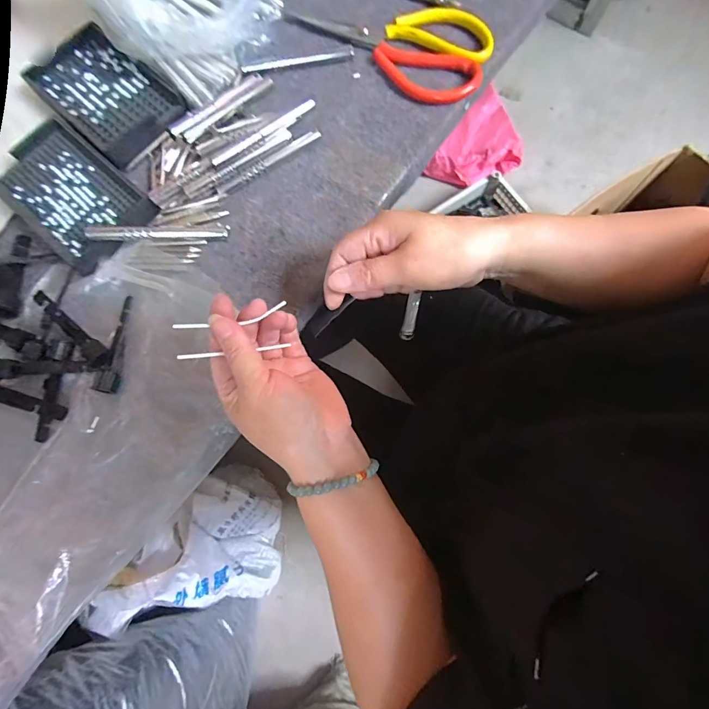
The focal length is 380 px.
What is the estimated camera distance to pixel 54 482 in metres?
0.296

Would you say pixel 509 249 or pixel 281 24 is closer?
pixel 509 249

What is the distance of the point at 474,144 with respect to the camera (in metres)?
1.034

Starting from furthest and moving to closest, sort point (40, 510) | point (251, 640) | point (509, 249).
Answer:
1. point (251, 640)
2. point (40, 510)
3. point (509, 249)

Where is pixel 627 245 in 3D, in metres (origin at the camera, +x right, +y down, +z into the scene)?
(0.192, -0.076, 0.264)

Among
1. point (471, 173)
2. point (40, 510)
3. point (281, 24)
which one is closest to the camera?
point (40, 510)

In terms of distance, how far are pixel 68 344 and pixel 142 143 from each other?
7.87 inches

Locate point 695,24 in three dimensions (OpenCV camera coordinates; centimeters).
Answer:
(107.8, -104.6, 119.0)

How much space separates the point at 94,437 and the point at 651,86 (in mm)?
1696

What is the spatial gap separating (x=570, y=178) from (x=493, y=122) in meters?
0.265

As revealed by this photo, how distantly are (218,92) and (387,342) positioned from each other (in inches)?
14.20

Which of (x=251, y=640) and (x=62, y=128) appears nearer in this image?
(x=62, y=128)

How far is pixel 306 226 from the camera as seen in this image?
34.3 centimetres

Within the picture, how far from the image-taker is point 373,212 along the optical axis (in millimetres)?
345

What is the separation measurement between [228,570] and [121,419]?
572 mm

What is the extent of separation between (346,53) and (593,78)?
3.804 ft

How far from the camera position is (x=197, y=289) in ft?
1.060

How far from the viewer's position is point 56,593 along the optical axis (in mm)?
271

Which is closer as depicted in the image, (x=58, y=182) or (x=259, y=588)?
(x=58, y=182)

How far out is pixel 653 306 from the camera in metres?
0.288

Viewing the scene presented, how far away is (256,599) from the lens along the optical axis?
0.799 metres

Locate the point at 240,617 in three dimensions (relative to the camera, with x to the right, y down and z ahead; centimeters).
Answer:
(-22.6, 52.2, 74.6)

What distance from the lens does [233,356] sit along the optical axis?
0.239 metres
